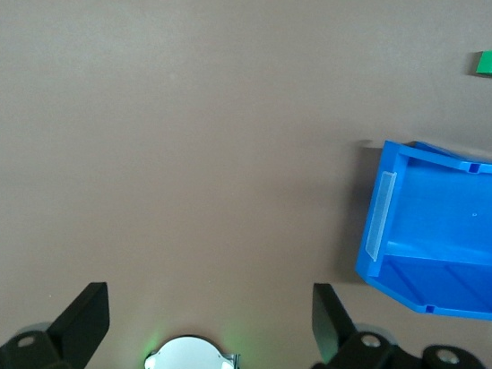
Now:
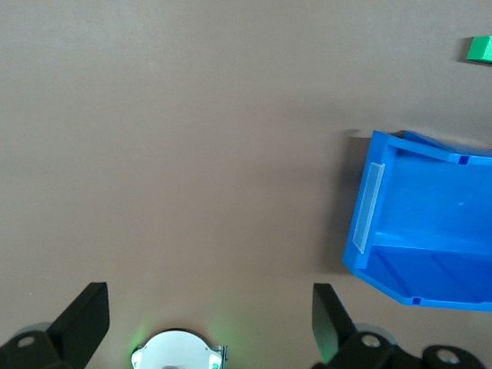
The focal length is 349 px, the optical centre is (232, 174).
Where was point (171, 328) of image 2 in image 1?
[184, 334]
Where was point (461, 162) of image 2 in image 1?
[471, 170]
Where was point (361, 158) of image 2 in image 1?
[374, 168]
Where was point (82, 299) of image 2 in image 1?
on the gripper
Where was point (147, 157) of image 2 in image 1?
[166, 164]
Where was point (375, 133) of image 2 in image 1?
[386, 142]
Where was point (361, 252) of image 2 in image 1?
[374, 260]
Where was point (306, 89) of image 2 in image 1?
[319, 100]
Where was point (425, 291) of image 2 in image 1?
[438, 300]
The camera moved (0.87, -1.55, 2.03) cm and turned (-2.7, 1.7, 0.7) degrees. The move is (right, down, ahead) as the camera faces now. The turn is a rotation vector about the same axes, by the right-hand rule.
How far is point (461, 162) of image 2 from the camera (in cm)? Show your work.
In image 1: (471, 170)
Lens distortion: small
Corrected for the turn = (471, 170) rotated by (2.7, -1.7, -0.7) degrees = (456, 151)
Disparity in y = 151 − 162 = -11 px
Pixels from centre = 151 − 174 = -23 px
Depth = (focal length × move down − pixels from centre × move ahead) / disparity = (349 × (-1.55) − (-23) × 2.03) / (-11) = (-540.95 − (-46.69)) / (-11) = -494.26 / (-11) = 44.9 cm
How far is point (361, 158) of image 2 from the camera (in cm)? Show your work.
In image 1: (374, 168)
Lens distortion: small
Corrected for the turn = (374, 168) rotated by (2.7, -1.7, -0.7) degrees = (362, 150)
Disparity in y = 150 − 158 = -8 px, too small to triangulate
Depth by eye ≈ 59.6 cm
